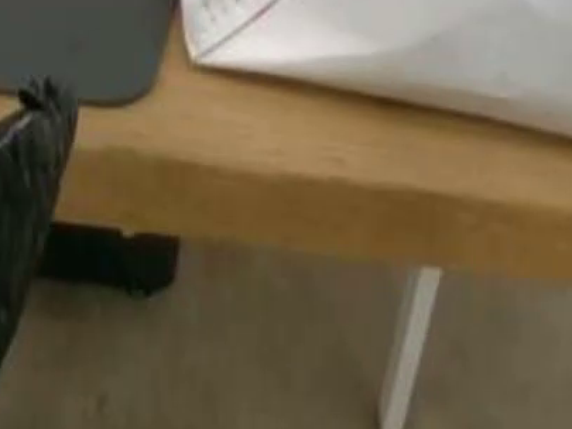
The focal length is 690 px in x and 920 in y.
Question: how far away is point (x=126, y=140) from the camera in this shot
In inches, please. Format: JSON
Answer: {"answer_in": 7.9}

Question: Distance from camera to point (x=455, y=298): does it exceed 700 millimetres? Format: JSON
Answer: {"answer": true}

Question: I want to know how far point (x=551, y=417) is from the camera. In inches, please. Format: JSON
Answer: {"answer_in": 50.0}

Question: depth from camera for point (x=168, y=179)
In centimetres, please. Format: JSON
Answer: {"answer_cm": 20.5}

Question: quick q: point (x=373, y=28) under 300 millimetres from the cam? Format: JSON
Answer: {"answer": true}

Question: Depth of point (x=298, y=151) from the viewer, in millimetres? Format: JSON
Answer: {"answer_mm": 209}

